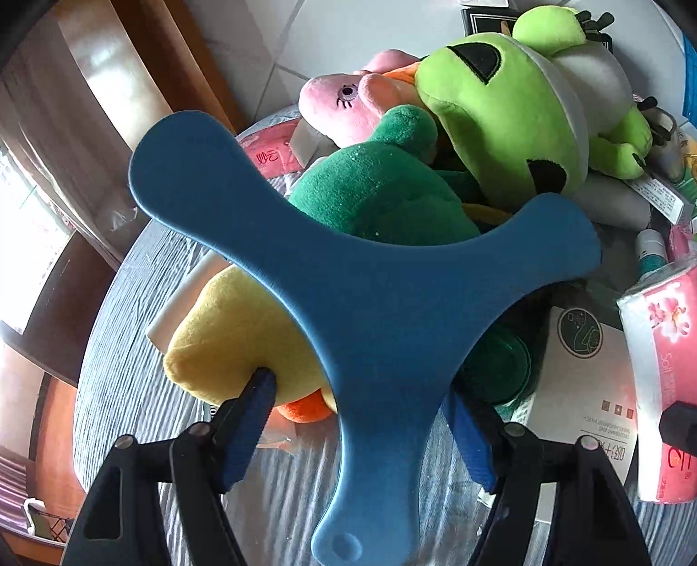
> i need the depth for the surface at column 388, row 256
9.4 centimetres
> Guess how far the surface at column 396, row 430 is from the lens.
9.0 centimetres
> The surface at column 126, row 378 vs the surface at column 401, row 174, which is nearer the lens?
the surface at column 401, row 174
> What depth does the camera see the surface at column 220, row 144 at?
8.1 centimetres
